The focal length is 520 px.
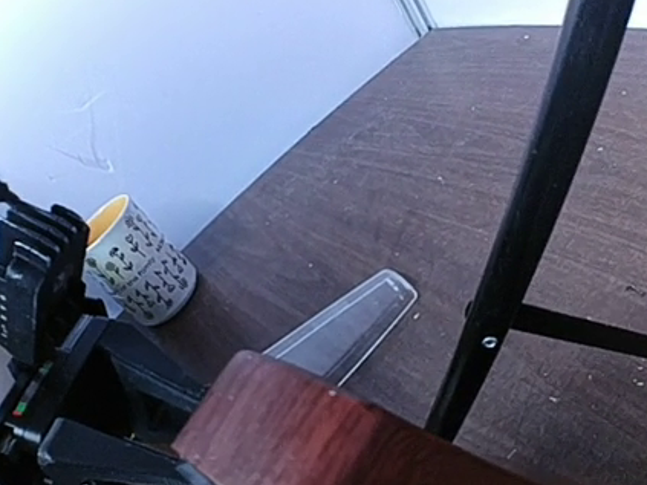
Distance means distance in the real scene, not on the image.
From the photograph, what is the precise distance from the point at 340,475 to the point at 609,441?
8.43 inches

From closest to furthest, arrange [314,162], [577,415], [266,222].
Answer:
[577,415] → [266,222] → [314,162]

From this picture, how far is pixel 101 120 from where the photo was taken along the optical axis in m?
0.600

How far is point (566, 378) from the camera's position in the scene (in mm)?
257

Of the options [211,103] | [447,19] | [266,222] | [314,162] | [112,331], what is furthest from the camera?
[447,19]

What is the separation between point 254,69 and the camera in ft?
2.235

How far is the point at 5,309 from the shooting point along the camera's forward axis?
144 millimetres

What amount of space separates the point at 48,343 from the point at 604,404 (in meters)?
0.261

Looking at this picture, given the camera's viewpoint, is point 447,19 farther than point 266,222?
Yes

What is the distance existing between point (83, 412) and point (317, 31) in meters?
0.646

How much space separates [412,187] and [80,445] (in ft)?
1.200

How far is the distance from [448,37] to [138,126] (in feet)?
1.440

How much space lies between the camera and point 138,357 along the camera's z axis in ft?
0.676

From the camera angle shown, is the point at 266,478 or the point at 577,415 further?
the point at 577,415

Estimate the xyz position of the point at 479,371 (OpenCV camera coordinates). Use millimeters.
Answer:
(49, 40, 154)

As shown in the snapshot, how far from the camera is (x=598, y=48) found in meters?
0.089

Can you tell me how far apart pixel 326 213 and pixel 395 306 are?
0.550 ft

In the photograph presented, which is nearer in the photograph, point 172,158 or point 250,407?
point 250,407

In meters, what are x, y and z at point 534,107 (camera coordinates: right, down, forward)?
(0.199, -0.131, 0.457)

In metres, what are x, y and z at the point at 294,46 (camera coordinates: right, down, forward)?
(-0.044, -0.277, 0.702)

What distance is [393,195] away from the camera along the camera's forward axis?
1.555 feet

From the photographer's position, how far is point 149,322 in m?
0.528

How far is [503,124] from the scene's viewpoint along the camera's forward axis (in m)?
0.462
